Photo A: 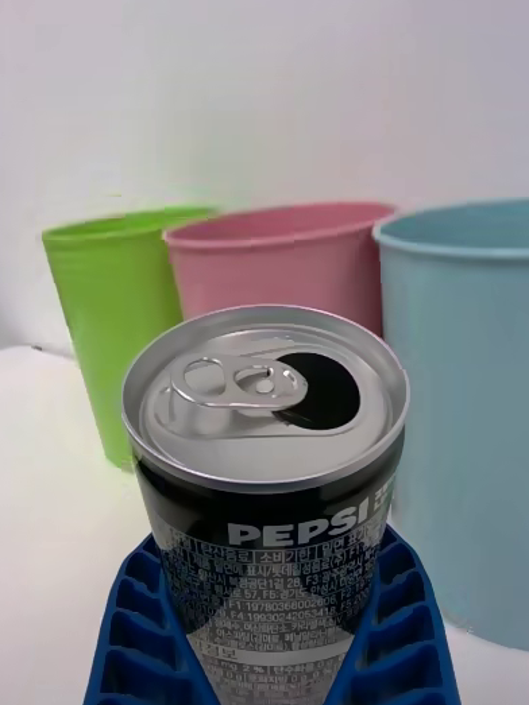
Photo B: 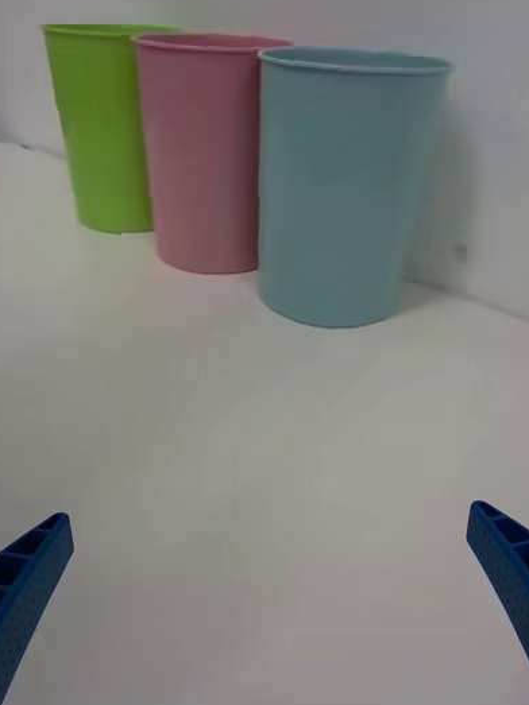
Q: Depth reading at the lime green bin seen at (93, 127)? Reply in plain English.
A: Somewhere near 621 mm.
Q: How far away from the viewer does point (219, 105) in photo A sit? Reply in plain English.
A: Roughly 478 mm from the viewpoint.
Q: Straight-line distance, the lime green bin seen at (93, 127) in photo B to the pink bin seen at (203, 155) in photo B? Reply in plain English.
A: Around 177 mm.
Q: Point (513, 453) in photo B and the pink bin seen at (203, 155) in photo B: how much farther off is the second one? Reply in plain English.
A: Close to 153 mm.
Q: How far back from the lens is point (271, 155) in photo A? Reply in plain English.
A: I'd say 465 mm.
